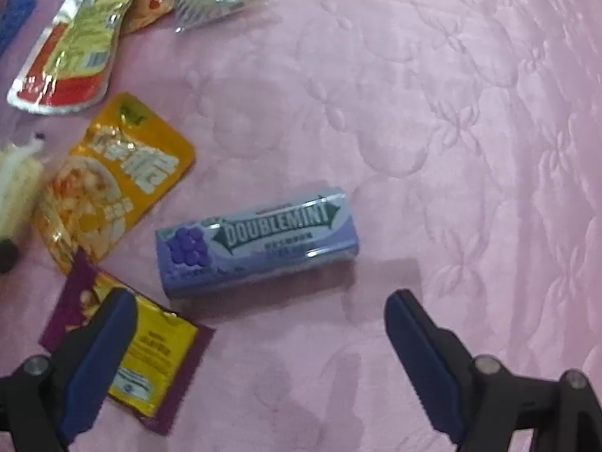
I'd like to know the width of the Doublemint gum box at pixel [258, 237]. I need it in m. Leave out the unit. Answer: 0.027
Looking at this picture, how long is the Doublemint gum box at pixel [258, 237]? I need it in m. Leave out the unit. Answer: 0.075
Looking at this photo, is the purple-yellow packet at pixel [143, 358] or the tablecloth at pixel [489, 92] farther from where the picture was taken? Answer: tablecloth
